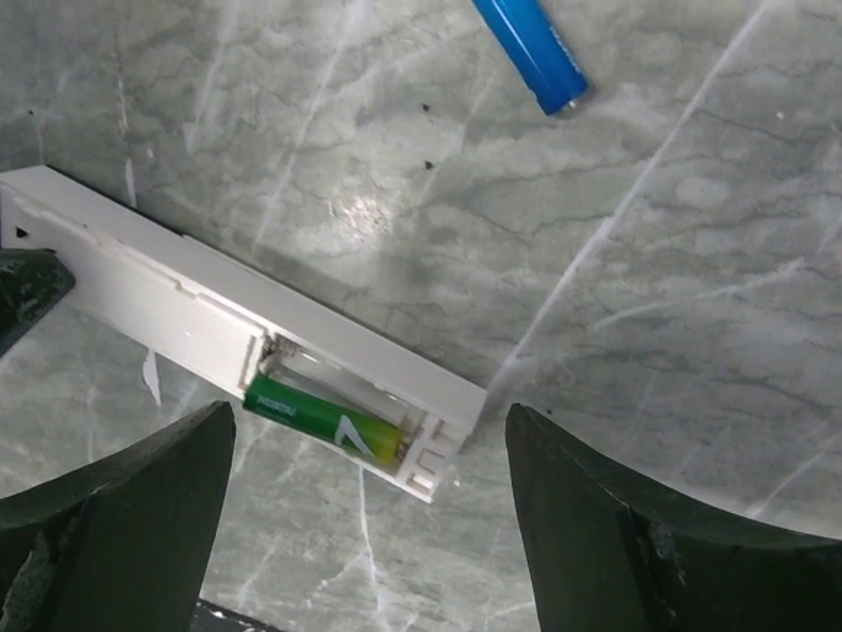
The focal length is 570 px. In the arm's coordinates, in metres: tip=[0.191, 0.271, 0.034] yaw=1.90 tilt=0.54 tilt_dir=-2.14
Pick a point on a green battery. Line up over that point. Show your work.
Green battery: at (347, 428)
Going straight down, the gripper lands at: (368, 414)
Offset right in the picture ≈ -0.005 m
Offset up in the picture ≈ -0.003 m
Picture right, in the arm's axes = (cos(yaw), sin(yaw)) = (cos(1.90), sin(1.90)) = (-0.323, 0.946)
Picture up, in the arm's axes = (-sin(yaw), cos(yaw)) = (-0.946, -0.323)
Move = offset right * picture right + offset up * picture up = -0.005 * (-0.323, 0.946) + (-0.003) * (-0.946, -0.323) = (0.004, -0.004) m
Target = tip + move = (0.191, 0.271) + (0.004, -0.004) = (0.195, 0.267) m
Length of the move = sqrt(0.004^2 + (-0.004)^2) = 0.006 m
Lined up before the move (within 0.02 m)? 0.006 < 0.02, so yes
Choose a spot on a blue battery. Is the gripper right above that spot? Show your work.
Blue battery: at (520, 25)
Going straight down, the gripper lands at: (368, 414)
Offset right in the picture ≈ 0.028 m
Offset up in the picture ≈ 0.090 m
Picture right, in the arm's axes = (cos(yaw), sin(yaw)) = (cos(1.90), sin(1.90)) = (-0.323, 0.946)
Picture up, in the arm's axes = (-sin(yaw), cos(yaw)) = (-0.946, -0.323)
Move = offset right * picture right + offset up * picture up = 0.028 * (-0.323, 0.946) + 0.090 * (-0.946, -0.323) = (-0.094, -0.003) m
Target = tip + move = (0.191, 0.271) + (-0.094, -0.003) = (0.097, 0.268) m
Length of the move = sqrt((-0.094)^2 + (-0.003)^2) = 0.094 m
Lined up (within 0.02 m)? 0.094 >= 0.02, so no
